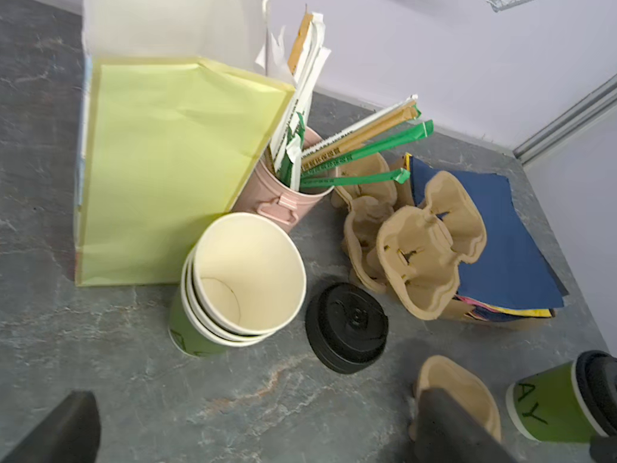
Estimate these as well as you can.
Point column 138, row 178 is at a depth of 24.5 centimetres.
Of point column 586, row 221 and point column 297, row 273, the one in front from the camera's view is point column 297, row 273.
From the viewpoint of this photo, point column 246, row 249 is 32.1 centimetres away.
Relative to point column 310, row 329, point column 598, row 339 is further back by 28.1 centimetres.
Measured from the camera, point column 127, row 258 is 33.3 centimetres away.
